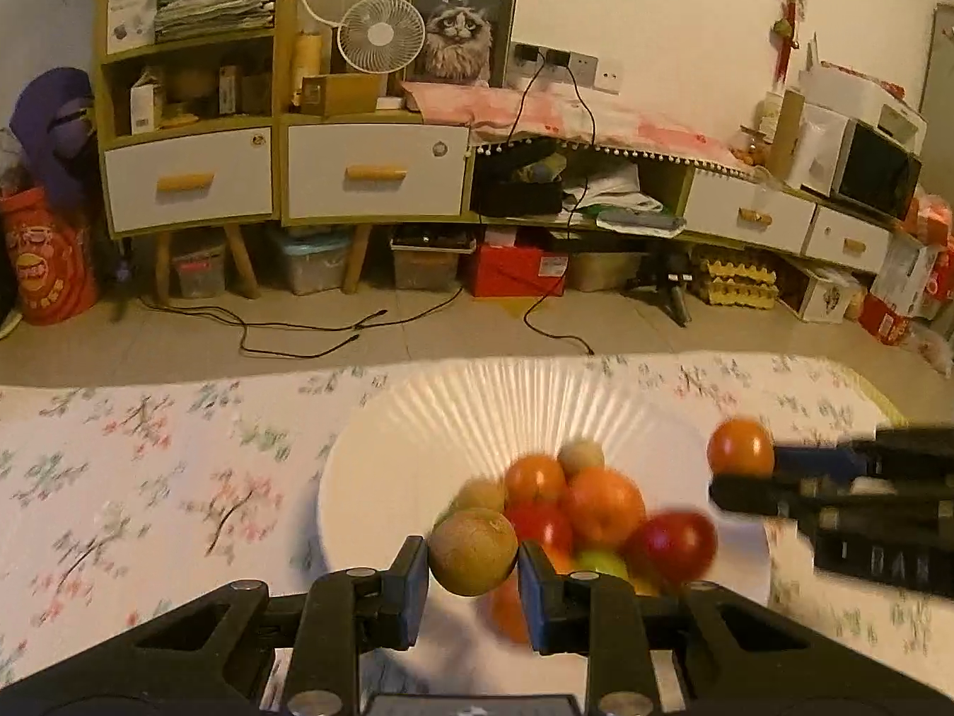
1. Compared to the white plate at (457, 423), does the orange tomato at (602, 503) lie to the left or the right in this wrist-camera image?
right
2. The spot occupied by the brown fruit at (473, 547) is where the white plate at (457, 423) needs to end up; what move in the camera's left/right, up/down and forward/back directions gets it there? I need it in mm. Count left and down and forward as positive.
(-8, 36, -137)
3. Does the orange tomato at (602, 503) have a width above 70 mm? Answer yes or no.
no
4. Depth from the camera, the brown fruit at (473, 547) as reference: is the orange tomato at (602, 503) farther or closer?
farther
